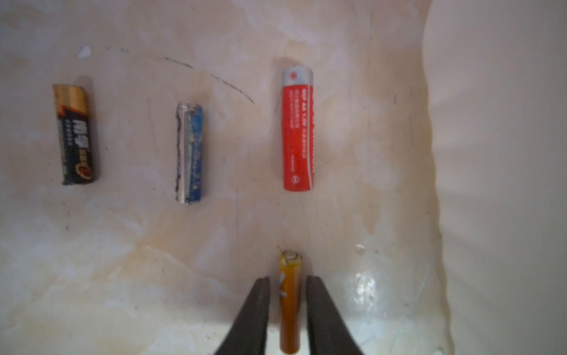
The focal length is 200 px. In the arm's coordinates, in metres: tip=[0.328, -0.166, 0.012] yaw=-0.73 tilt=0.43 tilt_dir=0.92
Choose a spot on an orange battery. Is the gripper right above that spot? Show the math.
Orange battery: pixel (289, 301)
Going straight down, the gripper lands at: (285, 287)
Error right in the picture ≈ 0.003 m
Error up in the picture ≈ -0.004 m
Picture right, in the arm's axes = (cos(yaw), sin(yaw)) = (cos(-0.73), sin(-0.73)) = (0.745, -0.667)
Picture up, in the arm's axes = (-sin(yaw), cos(yaw)) = (0.667, 0.745)
Move = error right · picture right + error up · picture up = 0.003 · (0.745, -0.667) + (-0.004) · (0.667, 0.745) = (0.000, -0.005) m
Goal = tip + move = (0.328, -0.166) + (0.000, -0.005) = (0.328, -0.171) m
Distance to move = √(0.000² + (-0.005)²) = 0.005 m
Lined up (within 0.02 m)? 0.005 < 0.02, so yes
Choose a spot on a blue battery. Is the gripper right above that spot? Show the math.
Blue battery: pixel (190, 153)
Going straight down, the gripper lands at: (285, 287)
Error right in the picture ≈ -0.041 m
Error up in the picture ≈ 0.060 m
Picture right, in the arm's axes = (cos(yaw), sin(yaw)) = (cos(-0.73), sin(-0.73)) = (0.745, -0.667)
Picture up, in the arm's axes = (-sin(yaw), cos(yaw)) = (0.667, 0.745)
Move = error right · picture right + error up · picture up = -0.041 · (0.745, -0.667) + 0.060 · (0.667, 0.745) = (0.009, 0.072) m
Goal = tip + move = (0.328, -0.166) + (0.009, 0.072) = (0.337, -0.094) m
Distance to move = √(0.009² + 0.072²) = 0.073 m
Lined up (within 0.02 m)? 0.073 ≥ 0.02, so no
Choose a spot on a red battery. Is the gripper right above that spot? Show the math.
Red battery: pixel (297, 131)
Going straight down, the gripper lands at: (285, 287)
Error right in the picture ≈ 0.007 m
Error up in the picture ≈ 0.068 m
Picture right, in the arm's axes = (cos(yaw), sin(yaw)) = (cos(-0.73), sin(-0.73)) = (0.745, -0.667)
Picture up, in the arm's axes = (-sin(yaw), cos(yaw)) = (0.667, 0.745)
Move = error right · picture right + error up · picture up = 0.007 · (0.745, -0.667) + 0.068 · (0.667, 0.745) = (0.051, 0.046) m
Goal = tip + move = (0.328, -0.166) + (0.051, 0.046) = (0.379, -0.120) m
Distance to move = √(0.051² + 0.046²) = 0.069 m
Lined up (within 0.02 m)? 0.069 ≥ 0.02, so no
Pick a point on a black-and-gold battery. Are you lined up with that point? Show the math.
Black-and-gold battery: pixel (75, 135)
Going straight down, the gripper lands at: (285, 287)
Error right in the picture ≈ -0.096 m
Error up in the picture ≈ 0.068 m
Picture right, in the arm's axes = (cos(yaw), sin(yaw)) = (cos(-0.73), sin(-0.73)) = (0.745, -0.667)
Picture up, in the arm's axes = (-sin(yaw), cos(yaw)) = (0.667, 0.745)
Move = error right · picture right + error up · picture up = -0.096 · (0.745, -0.667) + 0.068 · (0.667, 0.745) = (-0.026, 0.115) m
Goal = tip + move = (0.328, -0.166) + (-0.026, 0.115) = (0.302, -0.051) m
Distance to move = √((-0.026)² + 0.115²) = 0.118 m
Lined up (within 0.02 m)? 0.118 ≥ 0.02, so no
